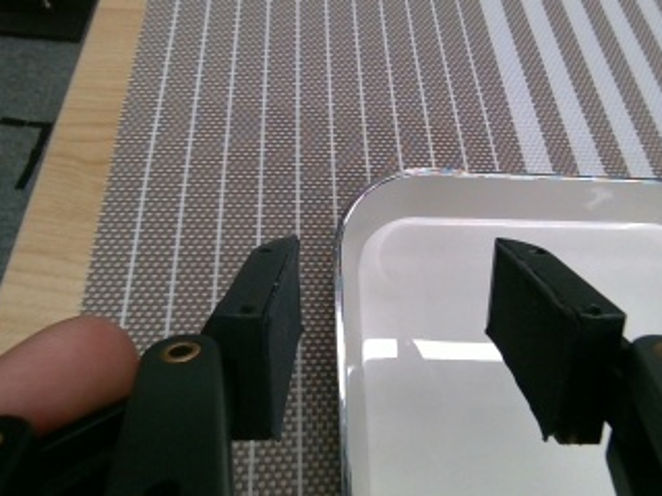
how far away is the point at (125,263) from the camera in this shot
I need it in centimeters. 14.0 cm.
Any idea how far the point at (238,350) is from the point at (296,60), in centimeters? 14.3 cm.
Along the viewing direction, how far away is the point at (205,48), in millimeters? 181 mm.
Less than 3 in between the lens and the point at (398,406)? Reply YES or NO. NO.
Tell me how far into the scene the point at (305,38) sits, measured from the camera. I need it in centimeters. 18.9 cm.
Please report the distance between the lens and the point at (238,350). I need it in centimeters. 7.4 cm.
